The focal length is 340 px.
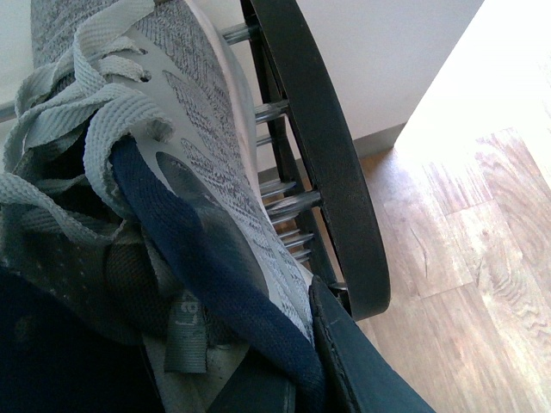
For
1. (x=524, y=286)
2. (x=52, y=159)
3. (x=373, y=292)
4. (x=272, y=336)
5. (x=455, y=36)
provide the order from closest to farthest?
(x=272, y=336) → (x=52, y=159) → (x=373, y=292) → (x=455, y=36) → (x=524, y=286)

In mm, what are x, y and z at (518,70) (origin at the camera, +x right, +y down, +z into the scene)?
(538, -309, 751)

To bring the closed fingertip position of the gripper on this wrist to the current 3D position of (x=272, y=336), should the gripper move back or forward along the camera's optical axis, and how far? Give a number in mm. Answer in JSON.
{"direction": "back", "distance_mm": 38}

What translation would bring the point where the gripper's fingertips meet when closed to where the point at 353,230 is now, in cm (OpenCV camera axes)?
(2.1, -1.5, 2.7)

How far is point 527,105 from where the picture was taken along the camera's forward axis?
2.398 ft

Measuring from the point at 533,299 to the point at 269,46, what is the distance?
0.746m

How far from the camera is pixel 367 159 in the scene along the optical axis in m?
0.730

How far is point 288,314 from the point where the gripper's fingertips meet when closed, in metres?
0.025

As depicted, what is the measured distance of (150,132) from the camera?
3.04 inches

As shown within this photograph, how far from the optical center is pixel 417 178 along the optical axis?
2.339 feet

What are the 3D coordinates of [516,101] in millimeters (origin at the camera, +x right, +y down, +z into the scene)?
(520, -235, 735)

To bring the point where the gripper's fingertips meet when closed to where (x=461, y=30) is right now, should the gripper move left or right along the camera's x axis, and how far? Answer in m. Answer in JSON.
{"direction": "right", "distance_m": 0.207}

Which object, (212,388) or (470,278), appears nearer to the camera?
(212,388)

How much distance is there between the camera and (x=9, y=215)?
76 mm

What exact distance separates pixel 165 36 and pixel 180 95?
3.1cm

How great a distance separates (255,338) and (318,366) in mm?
14

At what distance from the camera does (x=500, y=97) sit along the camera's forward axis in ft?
2.429

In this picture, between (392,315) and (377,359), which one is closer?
(377,359)

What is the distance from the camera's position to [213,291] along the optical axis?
63 millimetres

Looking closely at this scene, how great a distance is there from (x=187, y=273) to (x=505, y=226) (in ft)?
2.549

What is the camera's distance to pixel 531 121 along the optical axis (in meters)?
0.721

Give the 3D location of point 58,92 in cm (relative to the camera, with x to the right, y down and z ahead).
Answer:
(-6.5, -3.5, 10.1)

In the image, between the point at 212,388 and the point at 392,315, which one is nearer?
the point at 212,388

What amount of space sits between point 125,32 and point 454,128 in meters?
0.766

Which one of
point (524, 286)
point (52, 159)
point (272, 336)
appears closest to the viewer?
point (272, 336)

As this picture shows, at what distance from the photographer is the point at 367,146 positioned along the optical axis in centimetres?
67.2

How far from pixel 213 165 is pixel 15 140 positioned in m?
0.050
